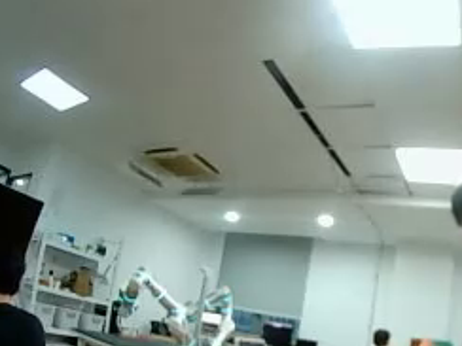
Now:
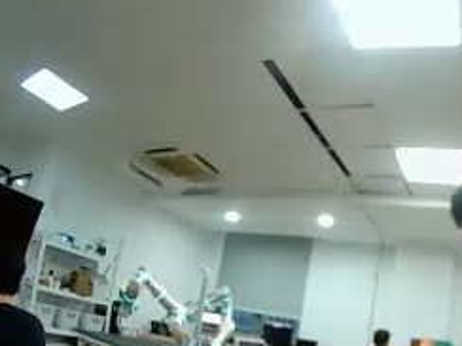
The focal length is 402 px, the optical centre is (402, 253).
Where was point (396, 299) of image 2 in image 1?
[396, 299]
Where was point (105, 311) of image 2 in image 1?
[105, 311]
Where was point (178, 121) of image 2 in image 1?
[178, 122]
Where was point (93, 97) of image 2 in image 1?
[93, 97]
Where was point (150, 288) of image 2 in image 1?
[150, 288]
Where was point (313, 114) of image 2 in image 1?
[313, 114]
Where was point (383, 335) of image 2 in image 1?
[383, 335]
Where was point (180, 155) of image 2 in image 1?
[180, 155]
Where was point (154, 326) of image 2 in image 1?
[154, 326]
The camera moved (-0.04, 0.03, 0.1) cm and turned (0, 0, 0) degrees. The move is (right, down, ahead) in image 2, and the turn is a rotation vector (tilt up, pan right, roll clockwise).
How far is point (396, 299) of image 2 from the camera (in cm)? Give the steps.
In image 1: (396, 299)
Lens distortion: small
With the camera's turn undone = (396, 299) rotated by (0, 0, 0) degrees = (396, 299)
Parallax in x = 396 - 396 = 0 px, too small to triangulate
Estimated depth ~ 531.3 cm
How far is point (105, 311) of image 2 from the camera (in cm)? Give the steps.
In image 1: (105, 311)
Lens distortion: too large to triangulate
Estimated depth ~ 395.5 cm
